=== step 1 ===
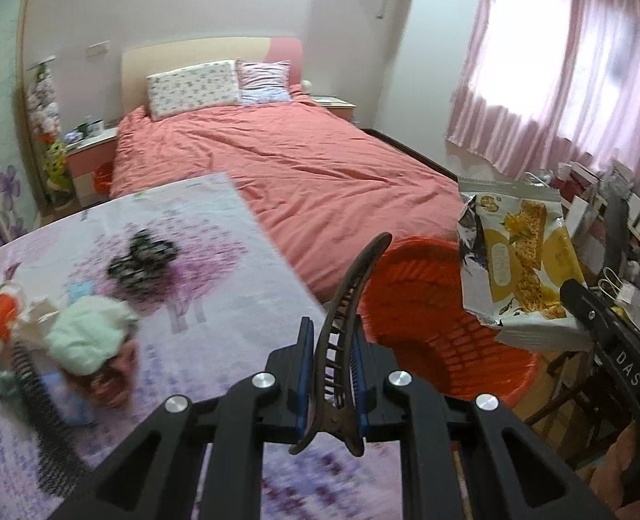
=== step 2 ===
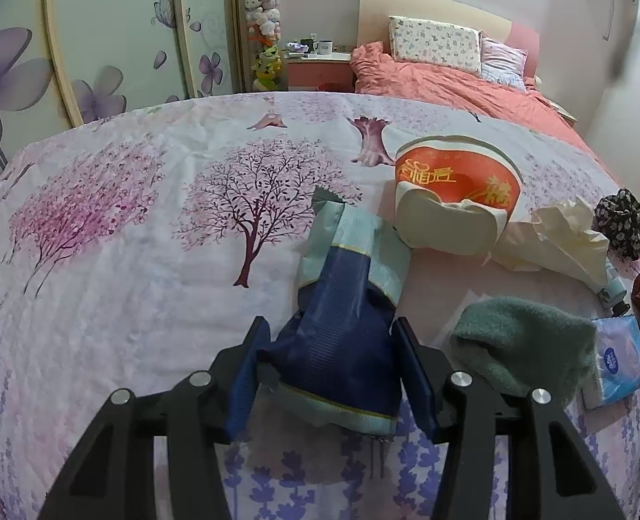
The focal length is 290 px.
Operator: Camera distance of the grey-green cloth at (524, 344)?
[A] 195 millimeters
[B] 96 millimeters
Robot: [B]
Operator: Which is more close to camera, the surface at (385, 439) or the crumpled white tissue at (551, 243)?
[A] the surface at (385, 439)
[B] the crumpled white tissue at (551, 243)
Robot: [A]
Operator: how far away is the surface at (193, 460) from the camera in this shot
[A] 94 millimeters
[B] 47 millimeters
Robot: [B]
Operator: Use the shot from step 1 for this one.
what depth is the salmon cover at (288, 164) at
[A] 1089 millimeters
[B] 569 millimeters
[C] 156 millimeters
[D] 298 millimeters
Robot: [A]
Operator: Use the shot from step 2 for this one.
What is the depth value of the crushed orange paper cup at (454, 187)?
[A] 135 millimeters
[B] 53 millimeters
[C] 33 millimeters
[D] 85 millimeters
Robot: [A]
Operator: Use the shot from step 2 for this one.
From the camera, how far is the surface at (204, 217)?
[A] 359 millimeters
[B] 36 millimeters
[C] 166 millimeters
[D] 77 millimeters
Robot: [C]
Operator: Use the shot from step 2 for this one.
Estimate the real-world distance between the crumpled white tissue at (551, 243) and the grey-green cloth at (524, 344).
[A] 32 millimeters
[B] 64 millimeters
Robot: [B]
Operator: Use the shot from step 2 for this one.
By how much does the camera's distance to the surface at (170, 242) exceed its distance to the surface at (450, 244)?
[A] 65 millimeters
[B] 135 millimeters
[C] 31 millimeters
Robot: [C]
